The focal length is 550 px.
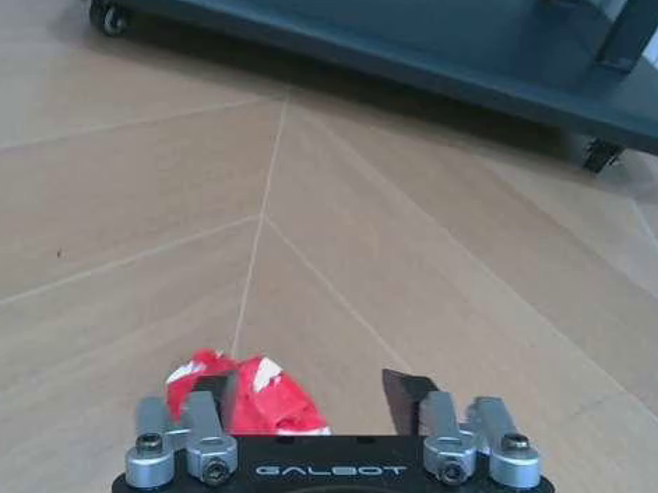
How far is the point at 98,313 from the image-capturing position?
0.32m

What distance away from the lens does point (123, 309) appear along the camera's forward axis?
1.075ft

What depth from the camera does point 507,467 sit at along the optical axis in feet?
0.41

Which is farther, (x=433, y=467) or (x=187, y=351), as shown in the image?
(x=187, y=351)

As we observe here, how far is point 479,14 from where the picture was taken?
0.67 meters

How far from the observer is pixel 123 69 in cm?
51.5

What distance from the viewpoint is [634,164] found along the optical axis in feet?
2.35

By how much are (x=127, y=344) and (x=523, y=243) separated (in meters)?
0.36

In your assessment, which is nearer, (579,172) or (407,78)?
(407,78)

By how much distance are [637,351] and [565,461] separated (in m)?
0.15

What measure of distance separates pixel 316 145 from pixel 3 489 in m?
0.38

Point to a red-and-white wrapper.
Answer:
[250, 393]

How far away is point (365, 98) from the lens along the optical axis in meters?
0.62

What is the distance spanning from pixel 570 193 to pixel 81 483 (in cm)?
55.0

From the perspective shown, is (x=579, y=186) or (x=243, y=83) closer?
(x=243, y=83)

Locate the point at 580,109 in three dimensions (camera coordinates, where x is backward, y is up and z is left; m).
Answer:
(-0.561, 0.135, -0.246)

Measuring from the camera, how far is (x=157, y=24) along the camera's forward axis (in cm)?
59.9

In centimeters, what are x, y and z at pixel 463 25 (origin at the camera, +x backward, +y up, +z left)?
(-62.5, 24.5, -14.7)
